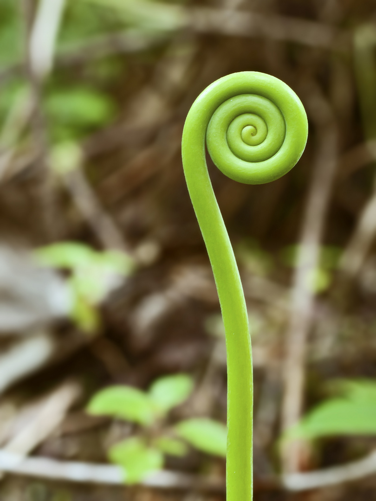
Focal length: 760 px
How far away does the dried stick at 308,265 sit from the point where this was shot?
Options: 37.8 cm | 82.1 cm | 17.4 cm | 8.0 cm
37.8 cm
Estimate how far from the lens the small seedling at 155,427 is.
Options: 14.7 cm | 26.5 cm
26.5 cm
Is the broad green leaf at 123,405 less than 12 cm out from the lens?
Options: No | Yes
No
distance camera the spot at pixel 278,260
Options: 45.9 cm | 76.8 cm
45.9 cm
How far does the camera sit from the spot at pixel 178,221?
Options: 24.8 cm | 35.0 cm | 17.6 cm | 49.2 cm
49.2 cm
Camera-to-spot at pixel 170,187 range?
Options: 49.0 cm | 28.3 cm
49.0 cm
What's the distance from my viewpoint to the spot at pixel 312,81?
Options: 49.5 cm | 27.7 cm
49.5 cm
